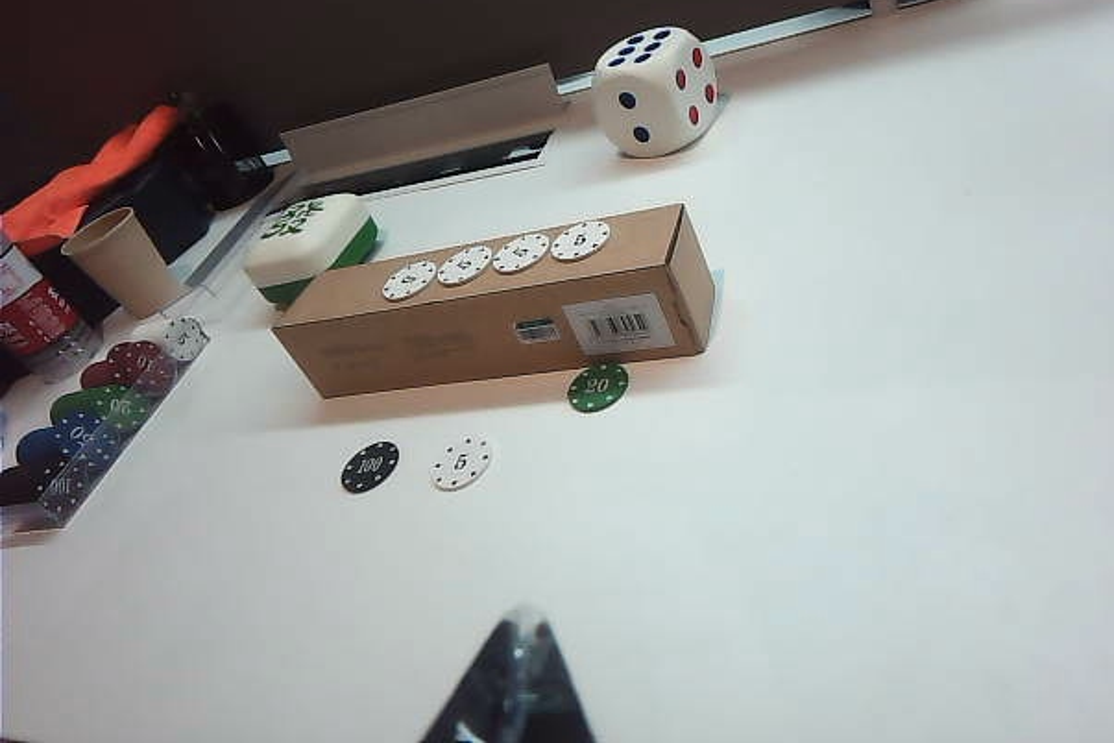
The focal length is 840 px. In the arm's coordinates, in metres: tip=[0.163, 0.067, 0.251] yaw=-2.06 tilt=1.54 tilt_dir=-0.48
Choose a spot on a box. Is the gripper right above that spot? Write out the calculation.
Box: at (634, 300)
Where the gripper would land: below the picture
Error right in the picture ≈ -0.049 m
Error up in the picture ≈ 0.343 m
Picture right, in the arm's axes = (cos(yaw), sin(yaw)) = (cos(-2.06), sin(-2.06)) = (-0.470, -0.883)
Picture up, in the arm's axes = (-sin(yaw), cos(yaw)) = (0.883, -0.470)
Move = error right × picture right + error up × picture up = -0.049 × (-0.470, -0.883) + 0.343 × (0.883, -0.470) = (0.326, -0.118) m
Goal = tip + move = (0.163, 0.067) + (0.326, -0.118) = (0.489, -0.051) m
Length of the move = √(0.326² + (-0.118)²) = 0.347 m
Lined up (within 0.02 m)? 0.347 ≥ 0.02, so no
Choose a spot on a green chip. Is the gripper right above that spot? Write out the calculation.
Green chip: at (601, 383)
Where the gripper would land: below the picture
Error right in the picture ≈ -0.087 m
Error up in the picture ≈ 0.336 m
Picture right, in the arm's axes = (cos(yaw), sin(yaw)) = (cos(-2.06), sin(-2.06)) = (-0.470, -0.883)
Picture up, in the arm's axes = (-sin(yaw), cos(yaw)) = (0.883, -0.470)
Move = error right × picture right + error up × picture up = -0.087 × (-0.470, -0.883) + 0.336 × (0.883, -0.470) = (0.338, -0.081) m
Goal = tip + move = (0.163, 0.067) + (0.338, -0.081) = (0.501, -0.014) m
Length of the move = √(0.338² + (-0.081)²) = 0.348 m
Lined up (within 0.02 m)? 0.348 ≥ 0.02, so no
